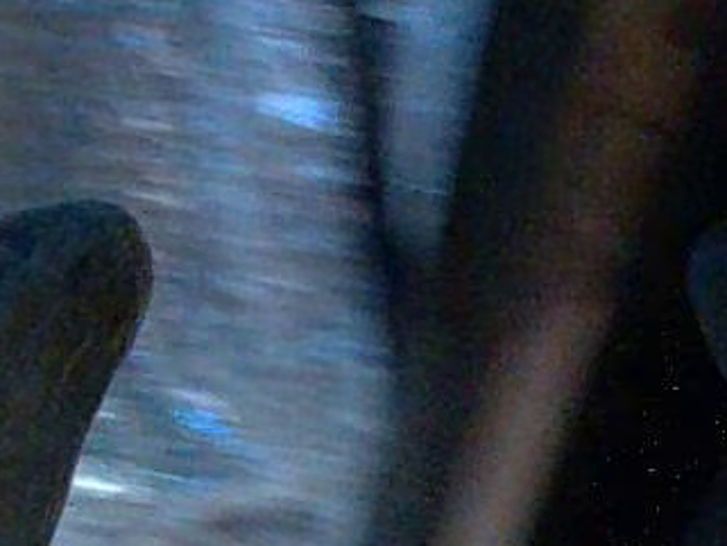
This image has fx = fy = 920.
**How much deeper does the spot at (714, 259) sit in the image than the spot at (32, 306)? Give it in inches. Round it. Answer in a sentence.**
It's 1 inch farther away.

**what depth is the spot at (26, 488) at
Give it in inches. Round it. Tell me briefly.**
Approximately 3 inches.

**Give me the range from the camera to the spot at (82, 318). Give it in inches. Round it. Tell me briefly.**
Roughly 3 inches from the viewpoint.

